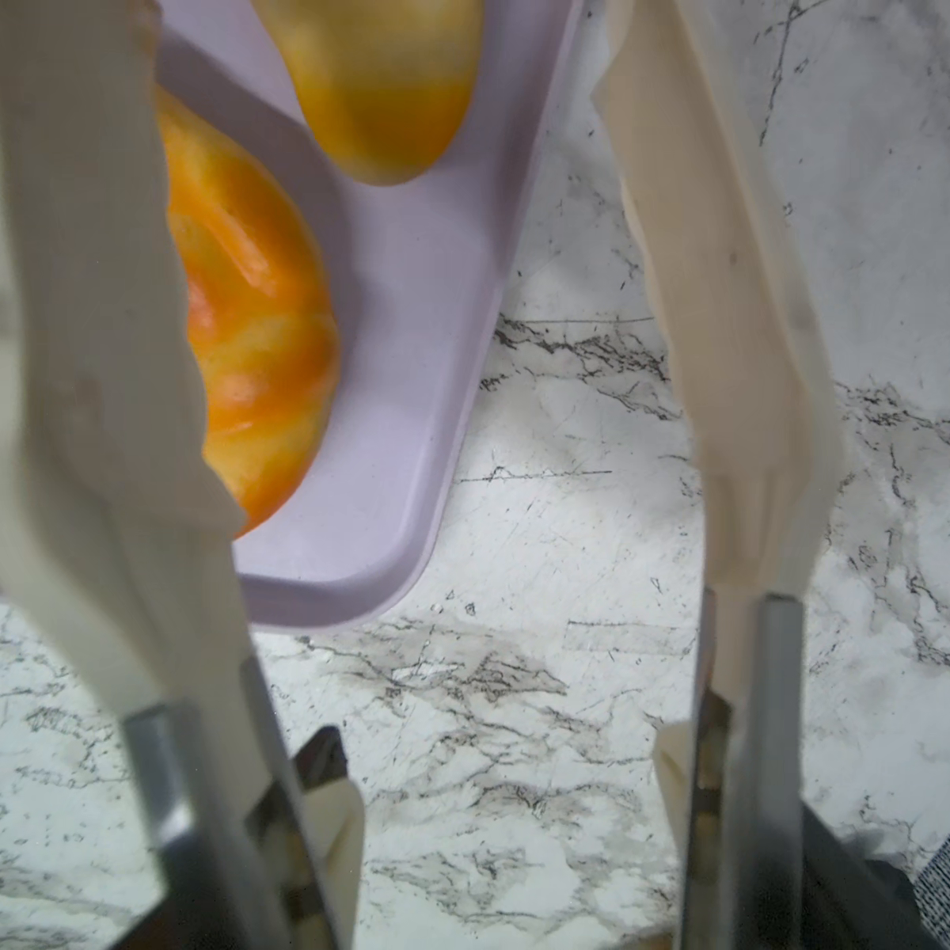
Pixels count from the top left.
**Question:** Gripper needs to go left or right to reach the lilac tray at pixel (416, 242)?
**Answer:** That's left.

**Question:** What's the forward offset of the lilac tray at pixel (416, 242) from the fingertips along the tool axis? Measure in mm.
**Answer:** Around 90 millimetres to go.

